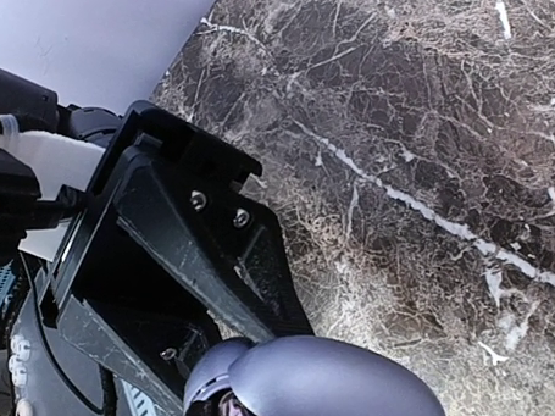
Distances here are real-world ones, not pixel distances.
The segment joining point (414, 234) and point (311, 120) has a length of 5 in.
The distance from the camera to point (381, 267) is 10 in.
The camera's distance to point (311, 120) is greater than its distance to point (414, 234) by 3 in.
The estimated depth of point (448, 250) from the camera is 9 in.
When point (449, 239) and point (540, 222) are compared by distance to the camera, the closer is point (540, 222).
The camera sees point (414, 400) at a depth of 3 in.
Point (449, 239) lies at a distance from point (414, 400) of about 6 in.
